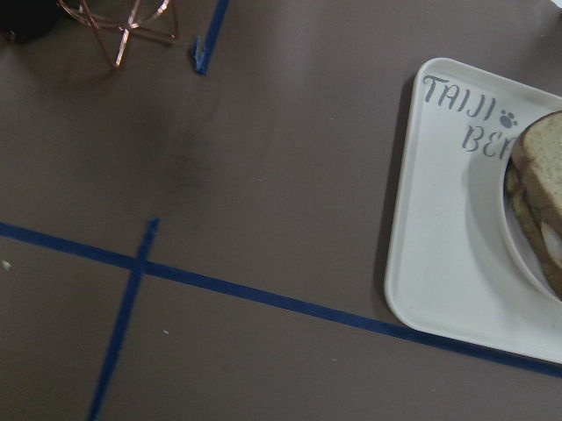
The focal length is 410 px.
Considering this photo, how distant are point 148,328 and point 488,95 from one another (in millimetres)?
390

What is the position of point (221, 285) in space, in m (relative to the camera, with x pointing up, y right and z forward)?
(-0.059, -0.048, 0.331)

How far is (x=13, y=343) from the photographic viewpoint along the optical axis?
29.7 cm

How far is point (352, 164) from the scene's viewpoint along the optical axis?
0.373 m

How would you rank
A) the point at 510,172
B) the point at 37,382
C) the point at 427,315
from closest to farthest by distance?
the point at 37,382
the point at 427,315
the point at 510,172

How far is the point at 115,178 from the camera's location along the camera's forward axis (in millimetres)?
334

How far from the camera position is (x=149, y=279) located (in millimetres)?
322

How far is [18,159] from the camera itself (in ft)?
1.063

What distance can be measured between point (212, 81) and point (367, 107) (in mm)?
146

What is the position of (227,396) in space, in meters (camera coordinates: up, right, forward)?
(-0.142, -0.041, 0.314)

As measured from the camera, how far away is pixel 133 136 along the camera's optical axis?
1.129 feet

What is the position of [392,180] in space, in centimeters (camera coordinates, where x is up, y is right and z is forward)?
(3.0, 10.3, 37.7)

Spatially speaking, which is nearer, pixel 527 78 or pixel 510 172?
pixel 510 172

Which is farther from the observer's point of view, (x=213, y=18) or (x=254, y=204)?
(x=213, y=18)

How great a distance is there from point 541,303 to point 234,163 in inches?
12.11

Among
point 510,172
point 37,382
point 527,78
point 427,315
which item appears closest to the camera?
point 37,382

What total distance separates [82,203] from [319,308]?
0.689 feet

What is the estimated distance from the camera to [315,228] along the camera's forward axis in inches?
13.96

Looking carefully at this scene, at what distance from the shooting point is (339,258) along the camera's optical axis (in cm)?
35.2

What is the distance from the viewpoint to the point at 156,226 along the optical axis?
0.332 metres

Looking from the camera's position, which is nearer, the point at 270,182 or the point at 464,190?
the point at 270,182

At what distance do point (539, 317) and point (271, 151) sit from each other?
0.941ft

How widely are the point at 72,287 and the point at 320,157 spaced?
230 millimetres
